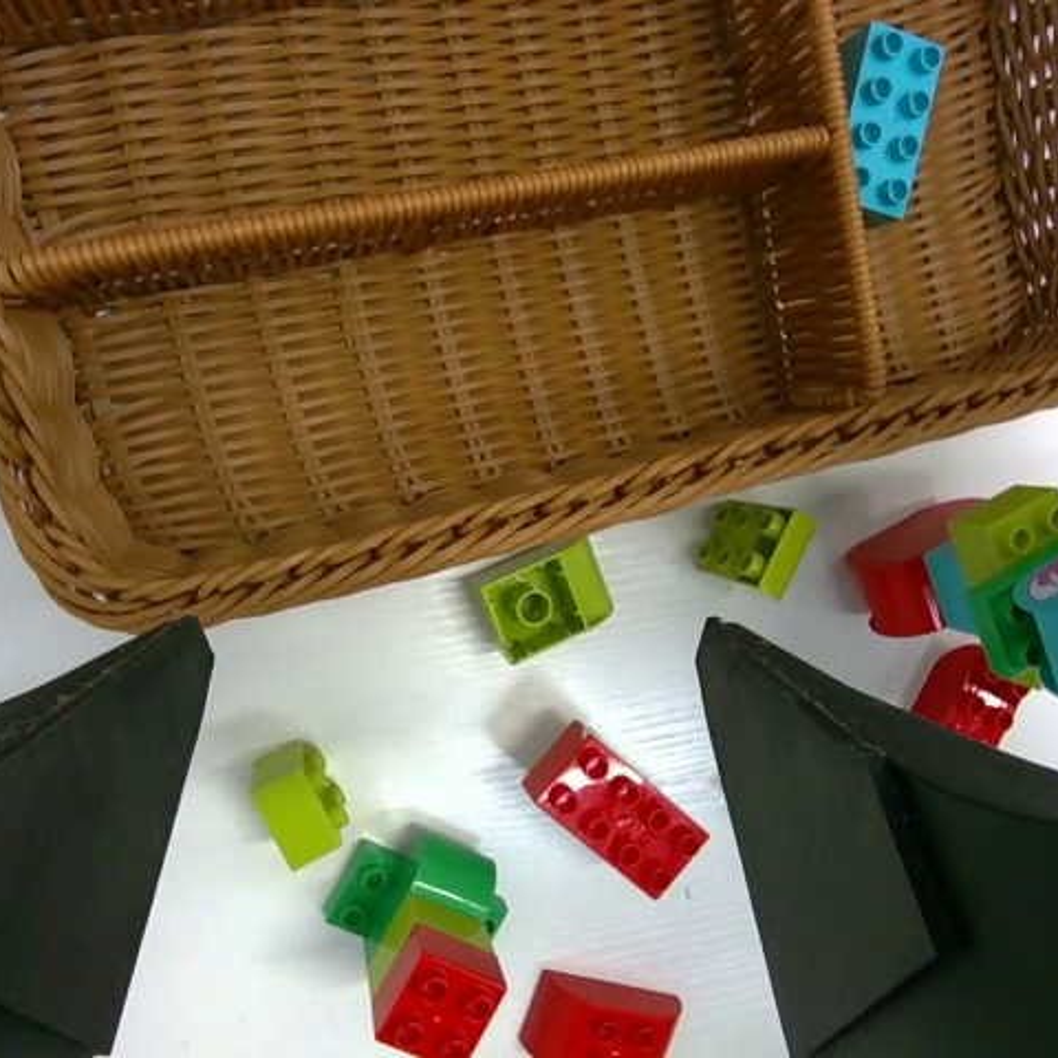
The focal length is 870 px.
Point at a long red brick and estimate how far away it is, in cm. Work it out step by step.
Location: (616, 805)
Edge pixels: (548, 754), (682, 869)
Span in the image = √((682 - 548)² + (869 - 754)²) = 177 px
Actual span ≈ 6.6 cm
Depth = focal length · actual span / span in the image = 870 · 6.6 / 177 = 32.4 cm
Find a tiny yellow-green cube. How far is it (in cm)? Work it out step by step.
Location: (303, 803)
Edge pixels: (272, 751), (327, 854)
Span in the image = √((327 - 272)² + (854 - 751)²) = 117 px
Actual span ≈ 4.1 cm
Depth = focal length · actual span / span in the image = 870 · 4.1 / 117 = 30.5 cm
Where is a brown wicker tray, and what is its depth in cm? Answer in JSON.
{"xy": [437, 525], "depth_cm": 25.9}
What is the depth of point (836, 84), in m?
0.27
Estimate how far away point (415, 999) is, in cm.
26.7
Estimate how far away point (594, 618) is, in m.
0.32
